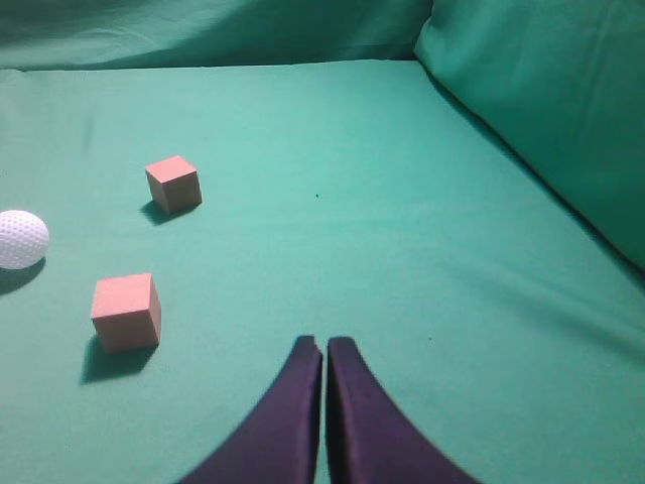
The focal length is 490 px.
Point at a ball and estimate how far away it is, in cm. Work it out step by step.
Position in the image: (20, 239)
Opposite edges: (25, 211), (25, 268)
Size in pixels = 268 - 211 = 57 px
True size ~ 3.9 cm
Depth = focal length * true size / size in pixels = 490 * 3.9 / 57 = 33.5 cm
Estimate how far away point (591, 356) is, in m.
0.285
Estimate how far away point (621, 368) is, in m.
0.278
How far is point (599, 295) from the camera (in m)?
0.323
